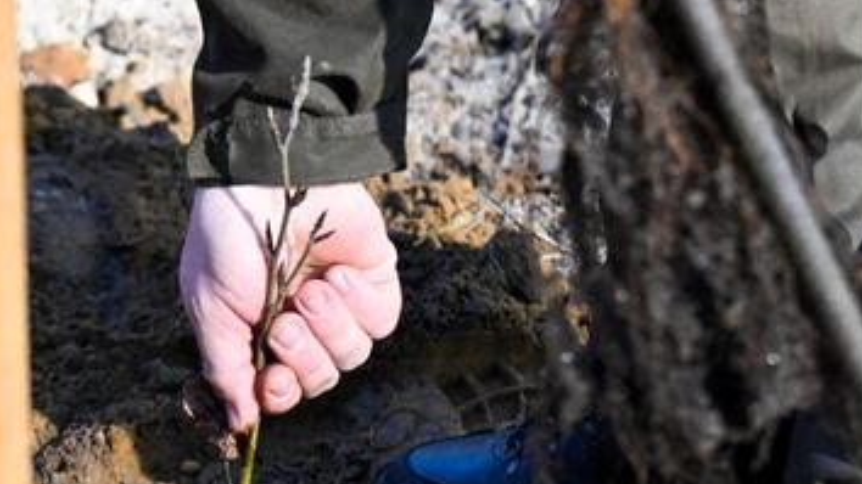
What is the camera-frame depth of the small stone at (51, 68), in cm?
400.0
